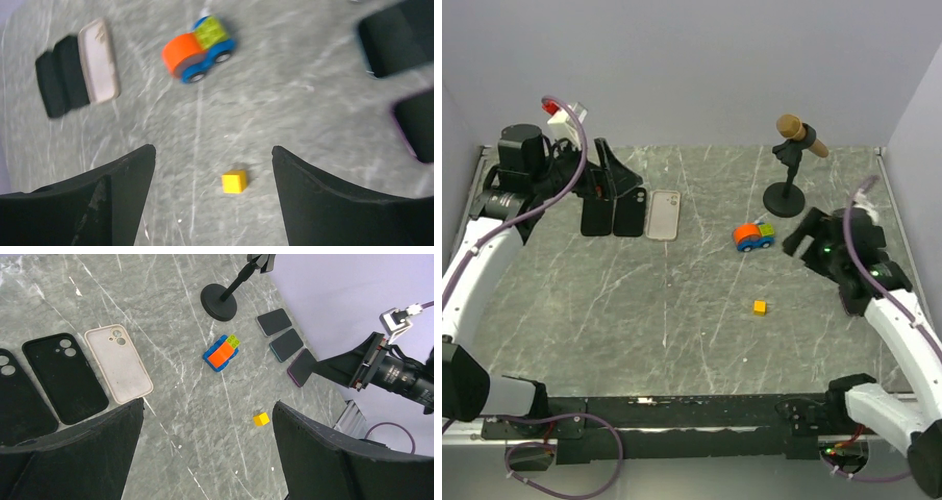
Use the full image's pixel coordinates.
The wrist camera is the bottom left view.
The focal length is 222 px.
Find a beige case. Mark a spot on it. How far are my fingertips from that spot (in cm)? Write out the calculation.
Where the fingertips would meet: at (207, 404), depth ≈ 14.9 cm
Beige case: at (119, 364), depth ≈ 41.8 cm
Forward = object depth − fingertip depth = 41.8 − 14.9 = 26.9 cm
Right of the fingertips ≈ -17.9 cm
Down from the fingertips ≈ -4.4 cm
Straight-line distance = √(forward² + right² + down²) = √(26.9² + (-17.9)² + (-4.4)²) = 32.6 cm
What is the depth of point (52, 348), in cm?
37.0
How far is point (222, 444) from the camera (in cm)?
48.3
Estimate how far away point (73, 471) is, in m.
0.08
